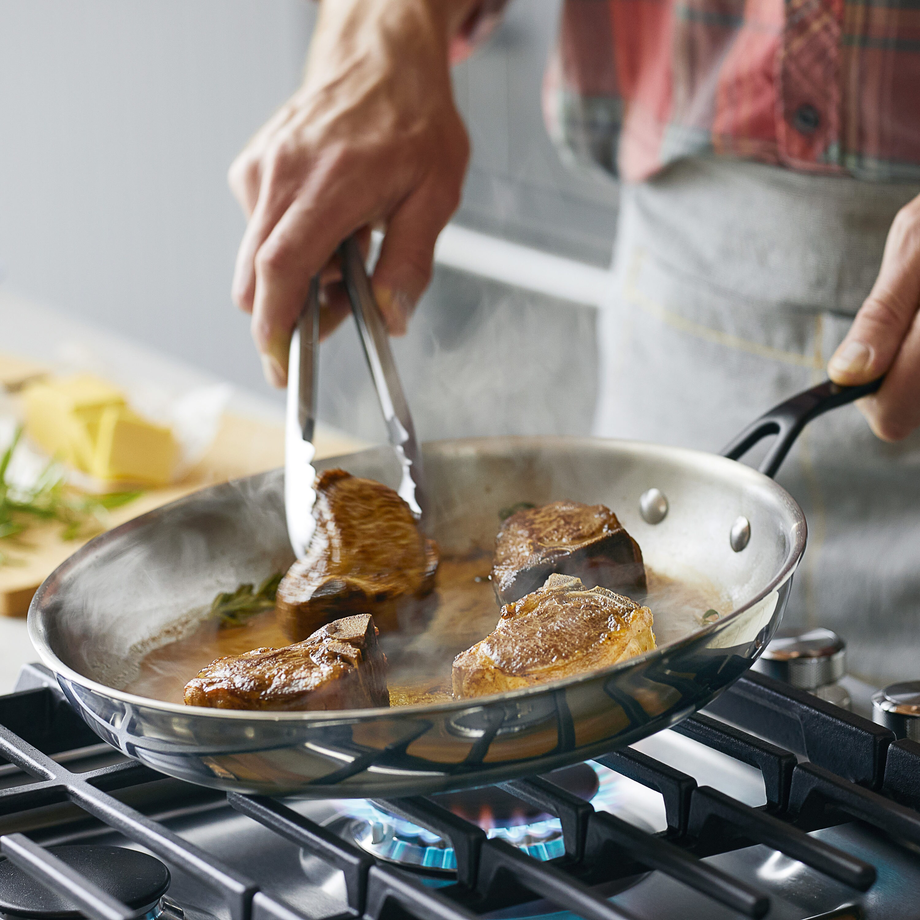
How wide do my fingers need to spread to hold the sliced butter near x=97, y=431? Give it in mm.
About 54 millimeters
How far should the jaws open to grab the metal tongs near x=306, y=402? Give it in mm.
About 50 millimeters
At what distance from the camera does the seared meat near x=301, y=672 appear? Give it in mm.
About 600 millimeters
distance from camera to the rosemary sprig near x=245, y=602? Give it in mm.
About 740 millimeters
